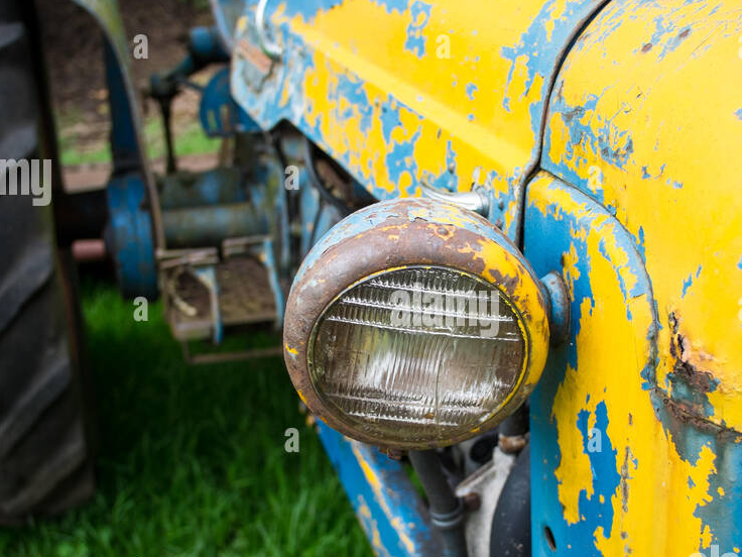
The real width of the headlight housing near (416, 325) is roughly 18.0 centimetres.
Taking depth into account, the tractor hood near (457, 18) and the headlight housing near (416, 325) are 36.5 centimetres apart.
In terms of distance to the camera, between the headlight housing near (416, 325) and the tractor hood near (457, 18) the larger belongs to the tractor hood.
